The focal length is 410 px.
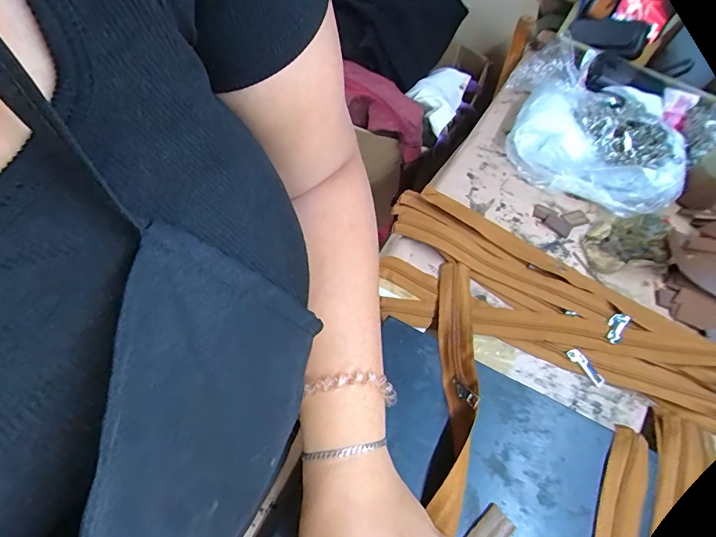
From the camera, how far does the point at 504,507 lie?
303 mm

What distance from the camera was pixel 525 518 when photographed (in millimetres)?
300

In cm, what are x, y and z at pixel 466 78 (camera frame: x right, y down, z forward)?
(20.0, -35.1, 76.5)

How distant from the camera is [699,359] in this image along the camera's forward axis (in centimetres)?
39.3

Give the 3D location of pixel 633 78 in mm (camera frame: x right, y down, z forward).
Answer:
(378, -261, 569)

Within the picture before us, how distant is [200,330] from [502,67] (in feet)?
2.591

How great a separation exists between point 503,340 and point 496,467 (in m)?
0.122

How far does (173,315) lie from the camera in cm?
13.6

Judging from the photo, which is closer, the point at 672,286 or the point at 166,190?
the point at 166,190

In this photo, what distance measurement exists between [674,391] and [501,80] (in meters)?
0.595

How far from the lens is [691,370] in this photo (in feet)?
1.282

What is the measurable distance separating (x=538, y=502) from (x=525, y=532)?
0.076 feet

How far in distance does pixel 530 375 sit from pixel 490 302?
7.9cm

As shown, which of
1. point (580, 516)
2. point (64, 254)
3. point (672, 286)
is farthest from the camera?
point (672, 286)

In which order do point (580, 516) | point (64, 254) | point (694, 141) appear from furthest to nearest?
point (694, 141) > point (580, 516) > point (64, 254)

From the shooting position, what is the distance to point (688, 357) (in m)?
0.395

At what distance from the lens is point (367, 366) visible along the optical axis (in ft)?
0.906

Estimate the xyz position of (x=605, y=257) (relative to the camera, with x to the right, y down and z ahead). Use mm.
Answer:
(279, -13, 466)

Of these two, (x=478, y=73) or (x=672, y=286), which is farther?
(x=478, y=73)

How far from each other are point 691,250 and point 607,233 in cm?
10.4

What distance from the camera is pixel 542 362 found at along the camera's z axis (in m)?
0.391

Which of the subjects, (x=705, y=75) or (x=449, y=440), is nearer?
(x=449, y=440)

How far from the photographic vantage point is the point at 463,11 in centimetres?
85.3
